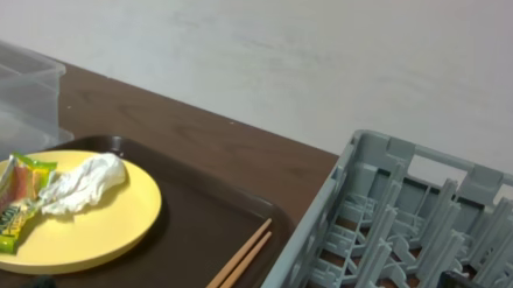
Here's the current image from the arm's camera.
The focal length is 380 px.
### Scanning sideways across the image, starting from which edge, right or left, would the white tissue turn up later?
right

### Is the part of the plate located at (70, 243) lost if only the left half of the frame is kept?
no

